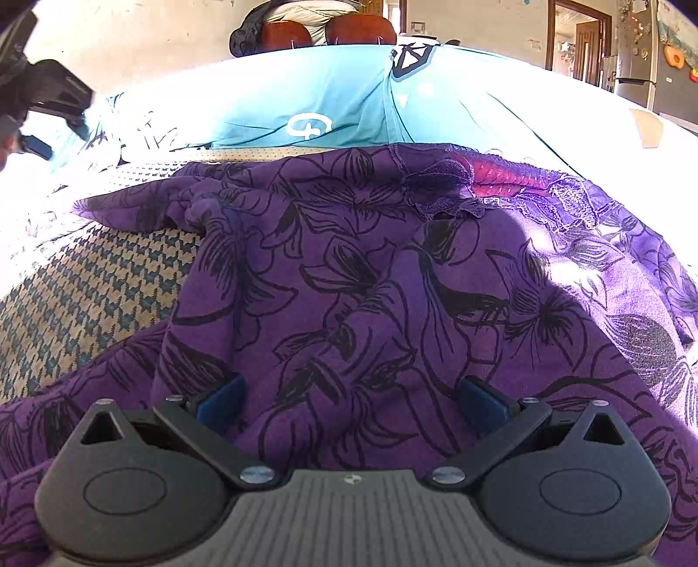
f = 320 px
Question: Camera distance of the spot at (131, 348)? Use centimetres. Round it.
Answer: 15

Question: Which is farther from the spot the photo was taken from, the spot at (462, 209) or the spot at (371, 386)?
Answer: spot at (462, 209)

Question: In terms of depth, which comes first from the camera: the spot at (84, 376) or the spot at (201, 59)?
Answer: spot at (84, 376)

